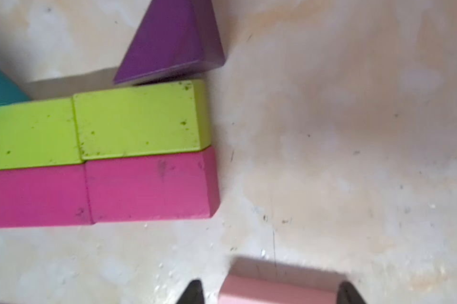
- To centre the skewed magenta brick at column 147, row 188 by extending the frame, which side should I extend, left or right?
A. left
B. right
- A.
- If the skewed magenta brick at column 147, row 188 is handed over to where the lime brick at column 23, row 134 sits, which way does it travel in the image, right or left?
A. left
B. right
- A.
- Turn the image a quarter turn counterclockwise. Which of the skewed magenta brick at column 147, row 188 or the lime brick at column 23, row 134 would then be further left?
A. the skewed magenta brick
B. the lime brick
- B.
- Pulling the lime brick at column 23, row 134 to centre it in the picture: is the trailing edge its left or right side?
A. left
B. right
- A.
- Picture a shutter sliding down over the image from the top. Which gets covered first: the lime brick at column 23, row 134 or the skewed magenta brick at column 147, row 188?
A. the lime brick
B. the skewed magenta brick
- A.
